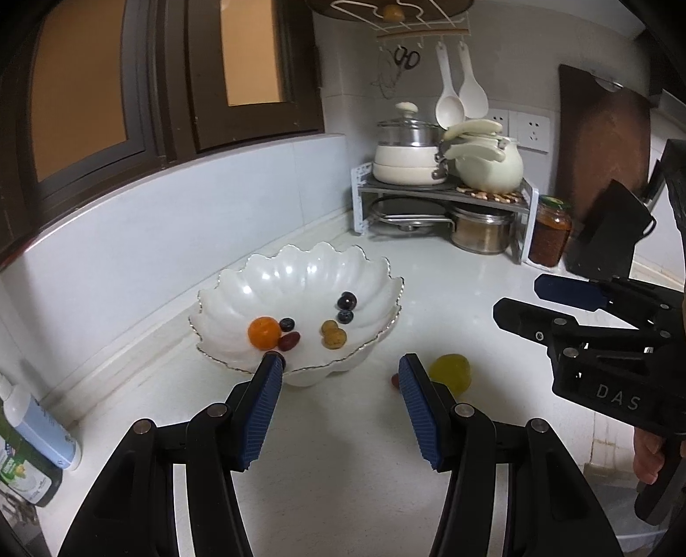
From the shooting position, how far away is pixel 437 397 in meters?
0.08

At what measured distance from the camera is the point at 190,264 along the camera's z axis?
0.38 m

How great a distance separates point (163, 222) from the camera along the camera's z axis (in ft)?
1.06

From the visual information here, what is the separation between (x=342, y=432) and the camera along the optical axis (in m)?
0.24

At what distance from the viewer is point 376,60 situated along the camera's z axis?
1.680ft

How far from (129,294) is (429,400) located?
40.3cm

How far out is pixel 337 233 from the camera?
25.88 inches

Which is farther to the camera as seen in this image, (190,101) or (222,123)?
(222,123)

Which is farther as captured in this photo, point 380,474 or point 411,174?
point 411,174

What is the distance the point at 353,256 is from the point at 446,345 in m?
0.20

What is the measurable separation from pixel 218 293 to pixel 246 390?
1.084 ft

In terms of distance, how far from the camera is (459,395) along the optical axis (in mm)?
259

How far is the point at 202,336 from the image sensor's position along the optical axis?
0.943 feet

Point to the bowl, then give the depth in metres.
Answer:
(300, 273), 0.455 metres

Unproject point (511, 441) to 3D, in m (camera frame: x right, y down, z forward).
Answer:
(0.052, 0.049, 0.059)

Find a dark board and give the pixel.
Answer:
(605,138)

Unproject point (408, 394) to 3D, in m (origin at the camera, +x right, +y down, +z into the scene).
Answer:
(0.027, 0.047, 0.100)

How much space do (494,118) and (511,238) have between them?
0.31m

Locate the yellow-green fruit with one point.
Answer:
[453,372]

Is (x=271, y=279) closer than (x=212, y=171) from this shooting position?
No
